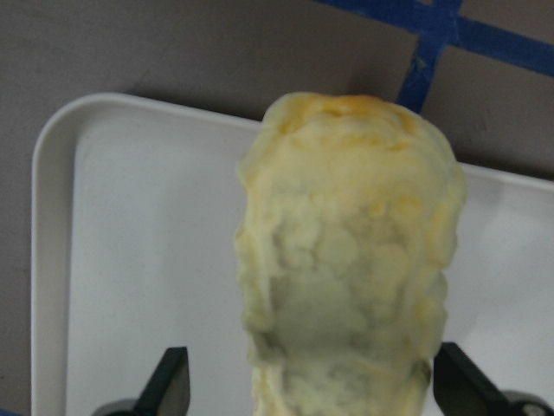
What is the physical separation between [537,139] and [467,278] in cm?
5.9

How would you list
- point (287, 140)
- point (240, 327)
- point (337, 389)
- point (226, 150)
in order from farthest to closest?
point (240, 327), point (226, 150), point (337, 389), point (287, 140)

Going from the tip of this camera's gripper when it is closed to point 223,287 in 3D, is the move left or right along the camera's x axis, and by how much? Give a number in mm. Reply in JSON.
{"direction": "left", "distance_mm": 36}

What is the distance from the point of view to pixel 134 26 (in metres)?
0.149

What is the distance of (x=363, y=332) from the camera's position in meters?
0.122

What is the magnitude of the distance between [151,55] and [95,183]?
57 mm

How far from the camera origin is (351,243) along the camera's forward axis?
0.369ft

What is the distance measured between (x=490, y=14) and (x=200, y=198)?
0.125 meters

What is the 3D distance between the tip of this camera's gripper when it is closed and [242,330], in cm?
3.4

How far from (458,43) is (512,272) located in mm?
92

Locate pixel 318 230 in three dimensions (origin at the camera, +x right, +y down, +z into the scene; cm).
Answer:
(1.1, 0.6, 11.4)

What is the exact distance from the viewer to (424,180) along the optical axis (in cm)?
10.5

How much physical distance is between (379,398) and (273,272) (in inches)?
2.17

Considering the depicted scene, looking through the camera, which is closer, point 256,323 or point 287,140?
point 287,140

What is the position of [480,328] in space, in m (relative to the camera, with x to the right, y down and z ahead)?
(0.086, 0.051, 0.170)

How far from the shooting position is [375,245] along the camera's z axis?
0.111 metres

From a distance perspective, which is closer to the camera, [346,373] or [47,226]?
[346,373]

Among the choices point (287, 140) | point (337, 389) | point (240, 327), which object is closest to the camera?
point (287, 140)

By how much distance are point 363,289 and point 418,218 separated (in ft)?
0.086

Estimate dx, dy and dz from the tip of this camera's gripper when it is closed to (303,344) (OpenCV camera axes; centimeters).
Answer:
(-0.4, -1.4, -3.0)

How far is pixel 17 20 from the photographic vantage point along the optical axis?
0.152m

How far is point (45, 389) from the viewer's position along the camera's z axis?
0.627 ft

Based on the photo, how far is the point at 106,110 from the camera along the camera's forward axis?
15.6cm

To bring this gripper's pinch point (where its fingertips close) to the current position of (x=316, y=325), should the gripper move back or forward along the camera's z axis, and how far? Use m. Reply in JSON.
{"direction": "back", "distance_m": 0.035}

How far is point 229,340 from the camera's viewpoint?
18.2 cm

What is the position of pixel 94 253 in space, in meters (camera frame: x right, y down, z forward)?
(-0.080, 0.020, 0.175)

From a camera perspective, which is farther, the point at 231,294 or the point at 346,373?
the point at 231,294
